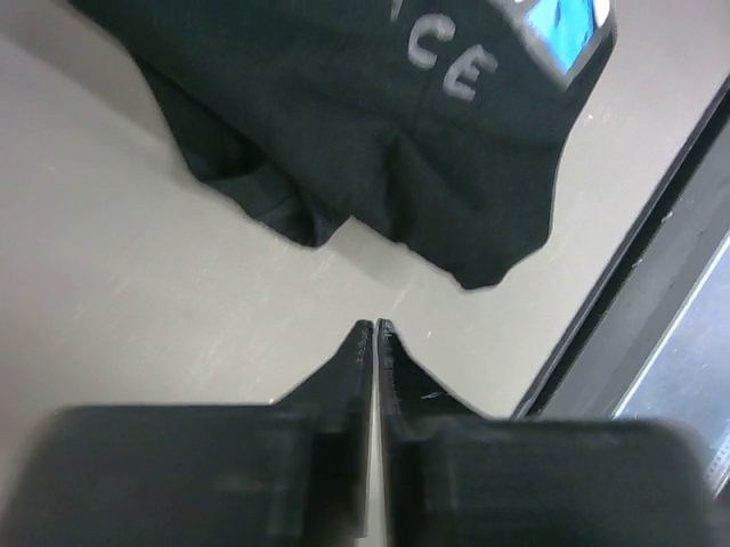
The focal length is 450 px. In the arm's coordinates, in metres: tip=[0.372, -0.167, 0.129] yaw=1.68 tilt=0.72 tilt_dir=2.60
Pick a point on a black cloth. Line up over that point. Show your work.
Black cloth: pixel (298, 105)
Spot straight below the gripper: (279, 253)
Error right in the picture ≈ -0.002 m
Error up in the picture ≈ 0.074 m
Picture right, in the arm's axes = (cos(yaw), sin(yaw)) = (cos(1.68), sin(1.68)) = (-0.109, 0.994)
Picture up, in the arm's axes = (-sin(yaw), cos(yaw)) = (-0.994, -0.109)
Move = error right × picture right + error up × picture up = -0.002 × (-0.109, 0.994) + 0.074 × (-0.994, -0.109) = (-0.073, -0.010) m
Goal = tip + move = (0.372, -0.167) + (-0.073, -0.010) = (0.299, -0.177) m
Distance to move = √((-0.073)² + (-0.010)²) = 0.074 m
Lined up before the move (within 0.02 m)? 0.074 ≥ 0.02, so no
